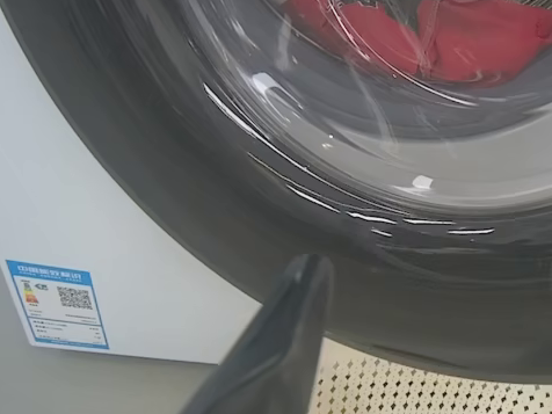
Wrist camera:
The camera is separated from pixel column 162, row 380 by 60 cm.
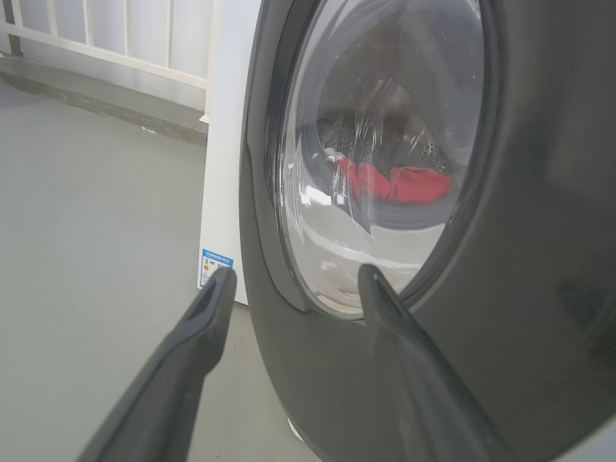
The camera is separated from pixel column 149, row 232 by 79 cm.
